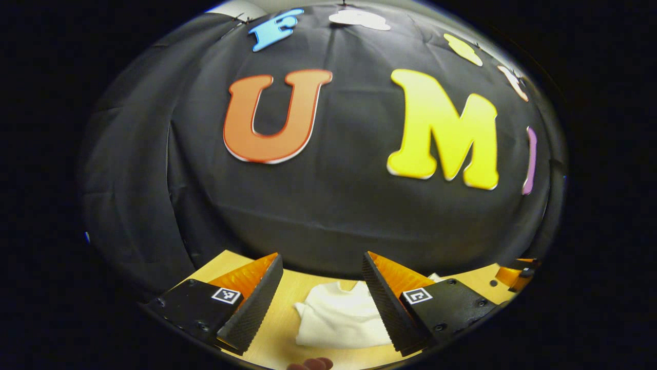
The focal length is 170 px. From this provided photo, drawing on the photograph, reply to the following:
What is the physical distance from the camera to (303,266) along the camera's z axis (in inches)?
16.02

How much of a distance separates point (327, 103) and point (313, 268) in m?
0.47

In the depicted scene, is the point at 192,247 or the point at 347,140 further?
the point at 192,247

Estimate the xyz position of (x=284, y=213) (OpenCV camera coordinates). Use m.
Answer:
(-0.100, 0.067, 0.377)

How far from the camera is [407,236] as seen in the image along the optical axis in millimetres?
336

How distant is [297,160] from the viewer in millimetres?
348

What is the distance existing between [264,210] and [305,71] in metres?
0.41

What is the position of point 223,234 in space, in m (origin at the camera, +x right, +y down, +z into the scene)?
(-0.338, 0.169, 0.442)

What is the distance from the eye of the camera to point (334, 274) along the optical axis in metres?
0.40

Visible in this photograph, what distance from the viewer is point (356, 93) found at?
0.974ft

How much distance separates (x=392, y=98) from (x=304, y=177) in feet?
0.91

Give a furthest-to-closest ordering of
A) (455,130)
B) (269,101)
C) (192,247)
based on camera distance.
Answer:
1. (192,247)
2. (269,101)
3. (455,130)

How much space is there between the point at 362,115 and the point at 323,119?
0.08 m

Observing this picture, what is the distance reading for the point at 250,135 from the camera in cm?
35.6

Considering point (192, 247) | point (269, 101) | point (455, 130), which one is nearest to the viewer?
point (455, 130)

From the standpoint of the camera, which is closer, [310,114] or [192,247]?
[310,114]

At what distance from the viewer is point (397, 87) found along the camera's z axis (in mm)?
273

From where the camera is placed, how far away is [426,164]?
0.29m

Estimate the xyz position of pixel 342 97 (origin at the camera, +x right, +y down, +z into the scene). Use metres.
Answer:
(0.033, -0.224, 0.304)

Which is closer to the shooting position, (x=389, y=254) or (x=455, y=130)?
(x=455, y=130)

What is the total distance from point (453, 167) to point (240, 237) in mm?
602

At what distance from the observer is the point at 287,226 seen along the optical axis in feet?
1.25

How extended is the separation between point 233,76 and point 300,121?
315 mm
